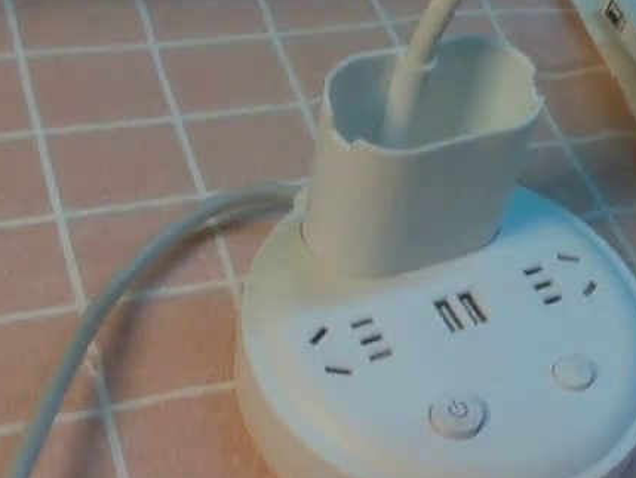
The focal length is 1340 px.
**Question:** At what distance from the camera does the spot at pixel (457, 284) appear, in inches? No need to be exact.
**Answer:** 16 inches

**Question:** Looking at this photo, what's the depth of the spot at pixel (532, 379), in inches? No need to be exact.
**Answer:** 15 inches

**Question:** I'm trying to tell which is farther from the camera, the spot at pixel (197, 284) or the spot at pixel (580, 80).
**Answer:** the spot at pixel (580, 80)

